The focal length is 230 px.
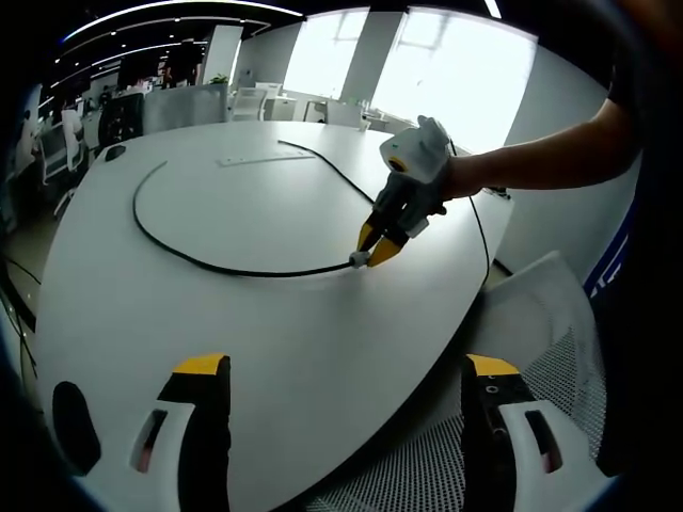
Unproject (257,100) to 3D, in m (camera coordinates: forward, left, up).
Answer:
(2.370, 1.196, 2.149)

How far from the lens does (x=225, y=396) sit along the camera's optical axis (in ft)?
0.252

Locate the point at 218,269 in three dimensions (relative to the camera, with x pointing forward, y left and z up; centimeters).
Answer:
(24.3, 15.4, -1.4)

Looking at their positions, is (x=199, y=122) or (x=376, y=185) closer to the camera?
(x=376, y=185)

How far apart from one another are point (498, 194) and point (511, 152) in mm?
1443

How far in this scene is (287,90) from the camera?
12.098ft

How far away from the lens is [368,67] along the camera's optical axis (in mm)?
2377

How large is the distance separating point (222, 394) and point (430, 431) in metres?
0.191

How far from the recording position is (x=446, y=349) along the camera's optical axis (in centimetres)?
26.1

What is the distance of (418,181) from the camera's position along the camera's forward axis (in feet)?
0.842

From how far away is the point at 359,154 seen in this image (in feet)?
2.684

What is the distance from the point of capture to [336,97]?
117.36 inches

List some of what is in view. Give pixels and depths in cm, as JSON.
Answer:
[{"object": "gland", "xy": [360, 259], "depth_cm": 29.6}]

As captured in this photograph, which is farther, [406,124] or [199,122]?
[406,124]

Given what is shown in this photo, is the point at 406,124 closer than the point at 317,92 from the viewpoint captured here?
Yes

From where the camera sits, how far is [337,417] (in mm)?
161

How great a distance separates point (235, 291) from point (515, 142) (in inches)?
100.44

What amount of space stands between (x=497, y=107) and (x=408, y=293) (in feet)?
8.338
